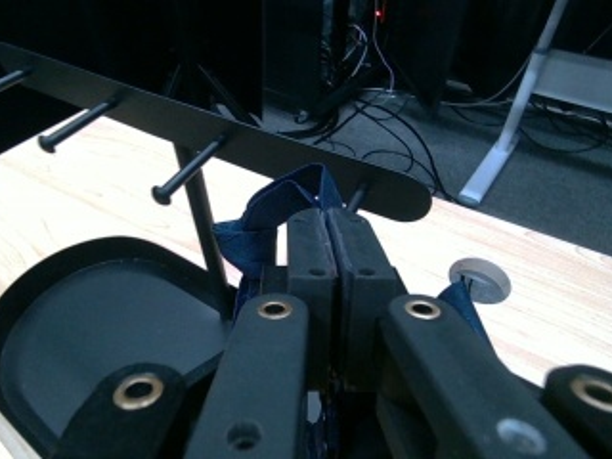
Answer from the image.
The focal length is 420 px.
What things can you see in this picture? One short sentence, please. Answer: A black rack with pegs, a black tray, dark blue fabric, a light wooden tabletop, a robot gripper and some cables on the floor.
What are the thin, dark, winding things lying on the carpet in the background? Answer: Loose cables.
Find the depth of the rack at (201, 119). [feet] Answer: approx. 0.6 ft
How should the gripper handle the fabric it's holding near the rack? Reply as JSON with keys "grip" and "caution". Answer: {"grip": "pinch the fabric firmly between the jaws", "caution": "lift it slowly so it doesn't snag on the pegs"}
